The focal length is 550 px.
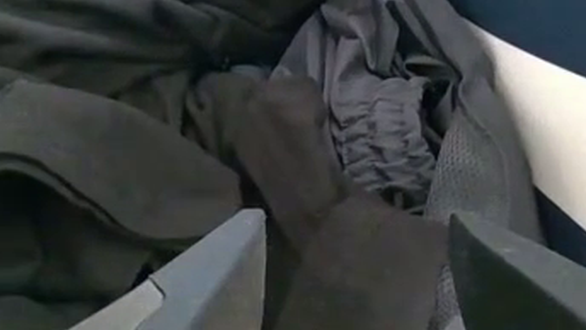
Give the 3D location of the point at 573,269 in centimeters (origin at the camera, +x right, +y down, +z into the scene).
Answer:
(4.0, 1.5, 7.8)

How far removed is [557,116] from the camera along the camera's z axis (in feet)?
0.686

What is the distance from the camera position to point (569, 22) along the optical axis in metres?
0.196

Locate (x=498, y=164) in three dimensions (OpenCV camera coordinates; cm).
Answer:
(8.6, -0.1, 22.9)

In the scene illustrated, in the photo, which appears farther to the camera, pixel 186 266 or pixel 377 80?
pixel 377 80

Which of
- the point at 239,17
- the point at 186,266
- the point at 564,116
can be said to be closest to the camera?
the point at 186,266

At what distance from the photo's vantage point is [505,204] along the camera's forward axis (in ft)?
0.734

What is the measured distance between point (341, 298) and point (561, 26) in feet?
0.420

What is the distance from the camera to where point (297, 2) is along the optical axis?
30.1cm

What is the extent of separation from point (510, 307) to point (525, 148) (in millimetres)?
176

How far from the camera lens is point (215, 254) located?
0.275 ft

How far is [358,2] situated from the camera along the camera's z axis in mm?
293

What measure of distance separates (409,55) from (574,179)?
10.2 cm

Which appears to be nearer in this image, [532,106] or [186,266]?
[186,266]

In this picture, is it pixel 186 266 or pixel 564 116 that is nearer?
pixel 186 266

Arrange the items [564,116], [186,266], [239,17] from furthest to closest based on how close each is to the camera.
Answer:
[239,17] → [564,116] → [186,266]

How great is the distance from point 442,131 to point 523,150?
36 millimetres

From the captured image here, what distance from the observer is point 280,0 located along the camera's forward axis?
0.299 meters

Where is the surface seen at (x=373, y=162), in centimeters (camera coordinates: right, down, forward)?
(3.4, -0.1, 23.4)

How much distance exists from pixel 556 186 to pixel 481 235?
0.152 m

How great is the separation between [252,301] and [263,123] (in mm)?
148

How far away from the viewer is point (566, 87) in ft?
0.664

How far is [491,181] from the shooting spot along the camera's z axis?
0.741 ft
